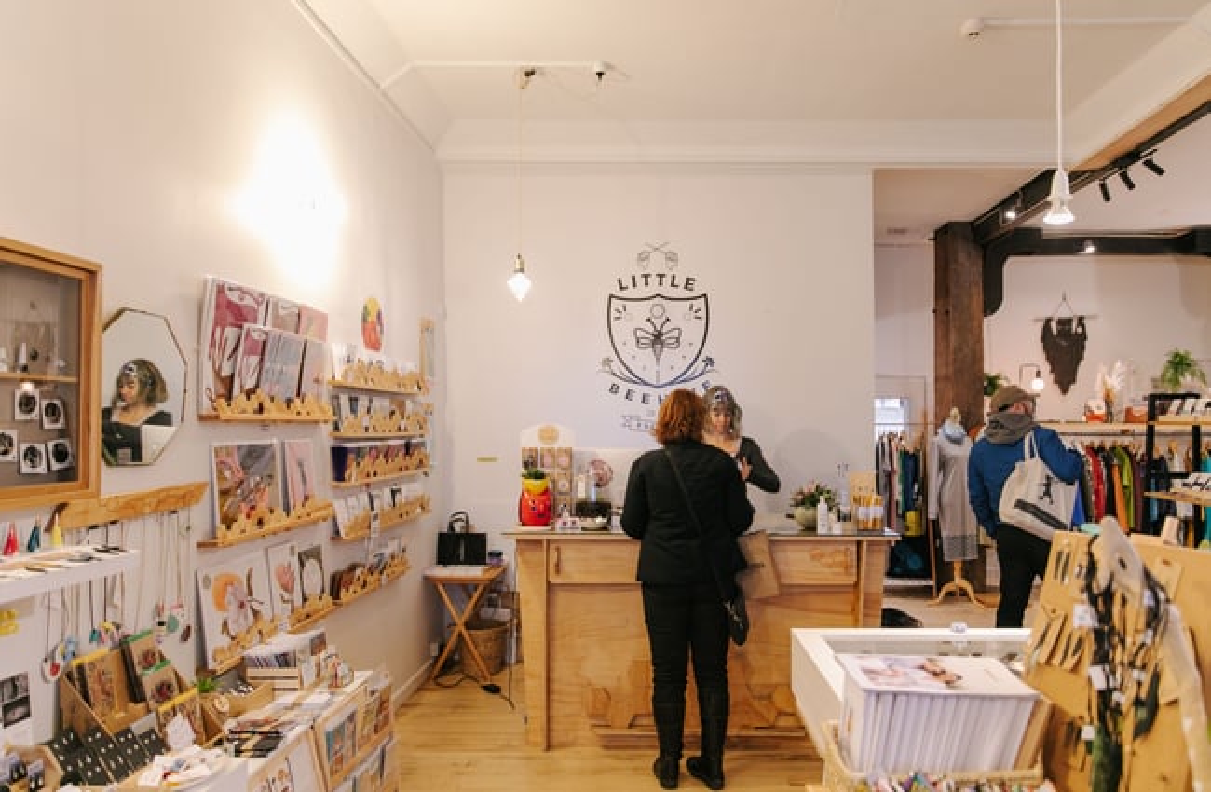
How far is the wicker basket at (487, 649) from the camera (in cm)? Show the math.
Opposite edges: (475, 617), (475, 679)
Real span ≈ 37.3 cm
Span in the image = 679 − 617 = 62 px
Focal length ≈ 770 px
Distance = focal length × real span / span in the image = 770 × 37.3 / 62 = 463.2 cm
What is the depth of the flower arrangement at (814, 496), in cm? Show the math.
Opposite edges: (791, 496), (837, 496)
Real span ≈ 22.1 cm
Span in the image = 837 − 791 = 46 px
Distance = focal length × real span / span in the image = 770 × 22.1 / 46 = 369.9 cm
